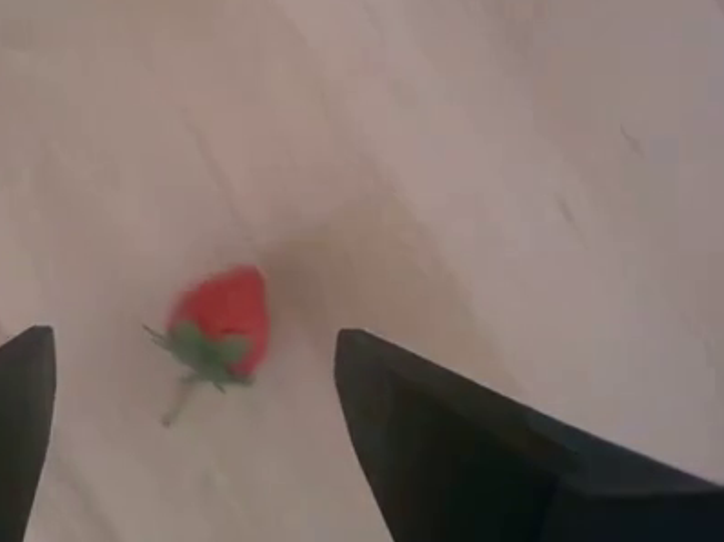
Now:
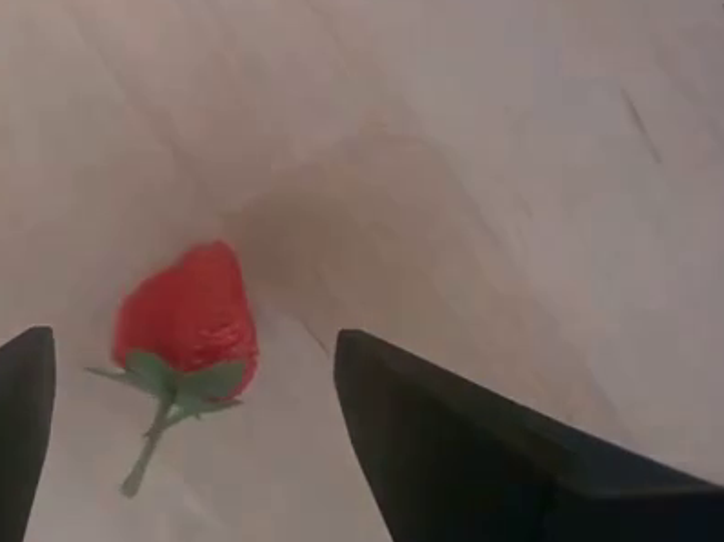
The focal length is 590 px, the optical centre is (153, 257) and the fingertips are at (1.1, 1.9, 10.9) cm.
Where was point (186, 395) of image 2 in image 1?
[213, 365]
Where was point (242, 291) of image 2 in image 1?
[261, 293]
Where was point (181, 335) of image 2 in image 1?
[214, 320]
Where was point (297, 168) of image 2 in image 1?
[314, 219]
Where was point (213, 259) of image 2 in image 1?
[245, 276]
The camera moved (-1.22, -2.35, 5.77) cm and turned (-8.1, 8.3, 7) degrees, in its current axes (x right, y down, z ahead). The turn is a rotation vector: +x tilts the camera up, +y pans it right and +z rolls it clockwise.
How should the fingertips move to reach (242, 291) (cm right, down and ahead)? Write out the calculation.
In image 1: (261, 293)
Lens distortion: small
Without the rotation = (261, 293) rotated by (8.1, -8.3, -7) degrees = (173, 202)
Parallax in y = 202 - 291 = -89 px
Pixels from centre = 202 - 257 = -55 px
Depth = (focal length × move down - pixels from centre × move ahead) / parallax = (590 × (-2.35) - (-55) × 5.77) / (-89) = (-1386.5 - (-317.35)) / (-89) = -1069.15 / (-89) = 12.0 cm
Right of the camera = (x - centre x) × depth / focal length = (242 - 153) × 12.0 / 590 = 1.8 cm
Down from the camera = (y - centre y) × depth / focal length = (291 - 257) × 12.0 / 590 = 0.7 cm
Offset = (right, down, depth) - fingertips = (1.8, 0.7, 12.0) - (1.1, 1.9, 10.9) = (0.7, -1.2, 1.1) cm
Between the fingers? maybe
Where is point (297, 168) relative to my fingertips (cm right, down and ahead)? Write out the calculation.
In image 1: (314, 219)
Lens distortion: small
Without the rotation = (314, 219) rotated by (8.1, -8.3, -7) degrees = (217, 122)
Parallax in x = 217 - 297 = -80 px
Pixels from centre = 217 - 153 = 64 px
Depth = (focal length × move right - pixels from centre × move ahead) / parallax = (590 × (-1.22) - 64 × 5.77) / (-80) = (-719.8 - 369.28) / (-80) = -1089.08 / (-80) = 13.6 cm
Right of the camera = (x - centre x) × depth / focal length = (297 - 153) × 13.6 / 590 = 3.3 cm
Down from the camera = (y - centre y) × depth / focal length = (168 - 257) × 13.6 / 590 = -2.1 cm
Offset = (right, down, depth) - fingertips = (3.3, -2.1, 13.6) - (1.1, 1.9, 10.9) = (2.2, -4.0, 2.7) cm
Between the fingers? no
